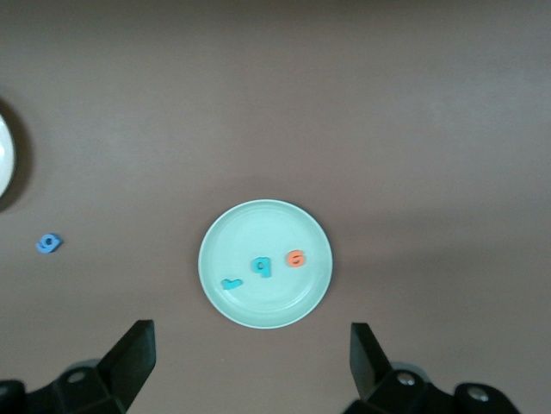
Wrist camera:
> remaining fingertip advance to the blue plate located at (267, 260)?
About 34.5 cm, forward only.
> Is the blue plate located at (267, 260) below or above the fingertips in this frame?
The blue plate located at (267, 260) appears above the fingertips in the frame.
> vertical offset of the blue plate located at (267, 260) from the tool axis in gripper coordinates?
Go 6.1 cm down.
